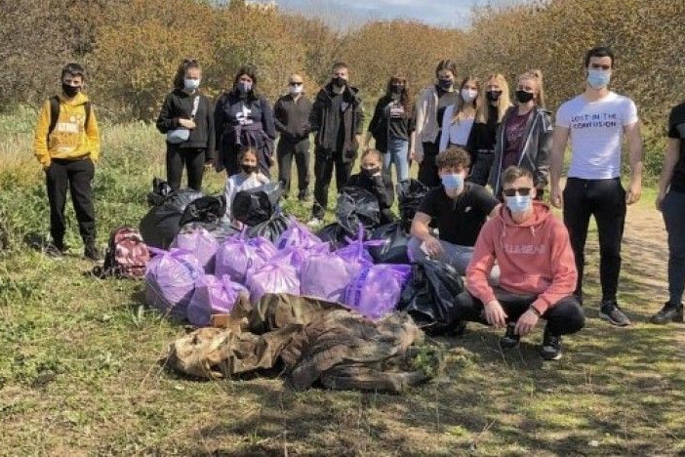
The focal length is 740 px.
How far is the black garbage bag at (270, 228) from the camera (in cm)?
598.0
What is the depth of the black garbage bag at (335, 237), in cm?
625.0
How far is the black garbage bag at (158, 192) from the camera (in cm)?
682.4
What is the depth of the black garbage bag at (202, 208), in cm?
628.5
